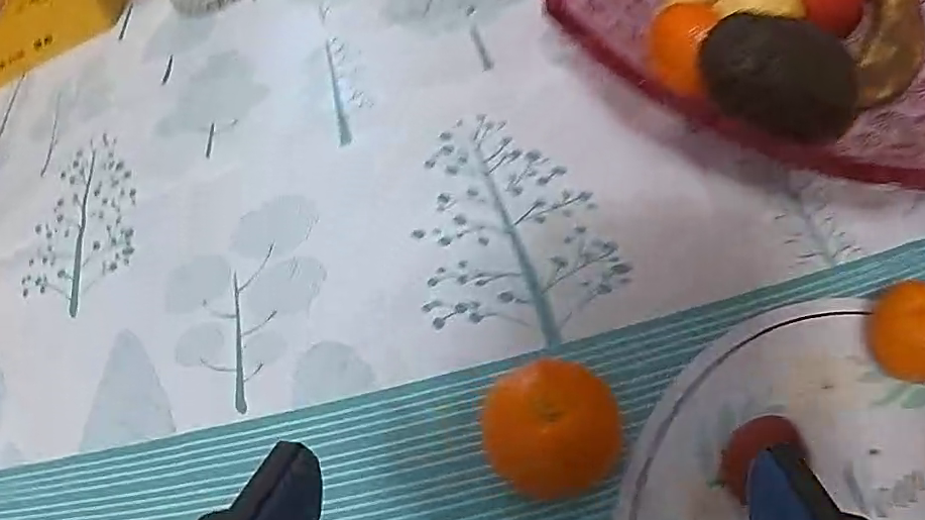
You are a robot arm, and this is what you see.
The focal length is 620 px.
Is the gripper opening of 1 inch too narrow to fit around the small orange at (550, 420)?
[A] No [B] Yes
Answer: [B] Yes
which way does the dark avocado need to move to get to the small orange at (550, 420)? left or right?
[A] left [B] right
Answer: [A] left
On screen, must the small orange at (550, 420) move down or up to reach the dark avocado?
[A] down [B] up
Answer: [B] up
